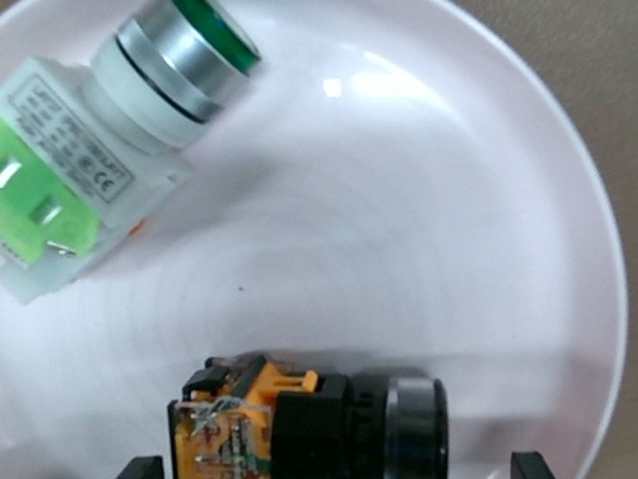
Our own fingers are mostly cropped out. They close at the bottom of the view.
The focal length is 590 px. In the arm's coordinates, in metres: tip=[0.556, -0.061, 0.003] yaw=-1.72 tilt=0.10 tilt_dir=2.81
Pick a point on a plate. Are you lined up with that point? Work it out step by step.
Plate: at (394, 206)
Spot straight below the gripper: (337, 464)
Offset right in the image ≈ 0.017 m
Offset up in the image ≈ 0.071 m
Image right, in the arm's axes = (cos(yaw), sin(yaw)) = (cos(-1.72), sin(-1.72)) = (-0.149, -0.989)
Image up, in the arm's axes = (-sin(yaw), cos(yaw)) = (0.989, -0.149)
Move = offset right · image right + offset up · image up = 0.017 · (-0.149, -0.989) + 0.071 · (0.989, -0.149) = (0.068, -0.027) m
Goal = tip + move = (0.556, -0.061) + (0.068, -0.027) = (0.624, -0.088) m
Distance to move = √(0.068² + (-0.027)²) = 0.073 m
Lined up (within 0.02 m)? 0.073 ≥ 0.02, so no
